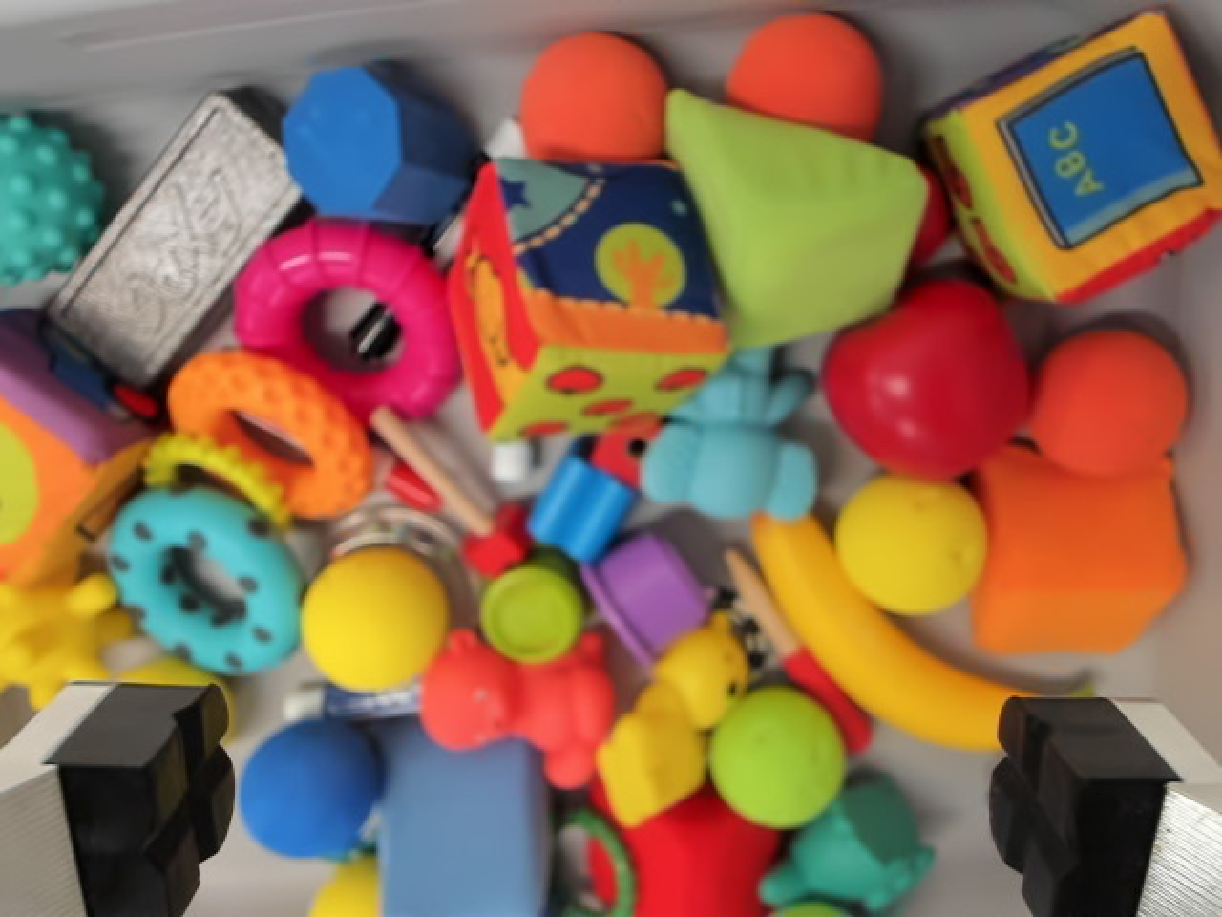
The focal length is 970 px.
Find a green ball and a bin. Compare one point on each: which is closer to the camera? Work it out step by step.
Green ball: pixel (778, 755), depth ≈ 43.0 cm
Bin: pixel (115, 58), depth ≈ 34.5 cm
Compare the depths: 34.5 < 43.0
Answer: bin
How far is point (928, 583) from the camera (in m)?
0.404
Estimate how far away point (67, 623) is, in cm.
44.1
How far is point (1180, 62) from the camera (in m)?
0.323
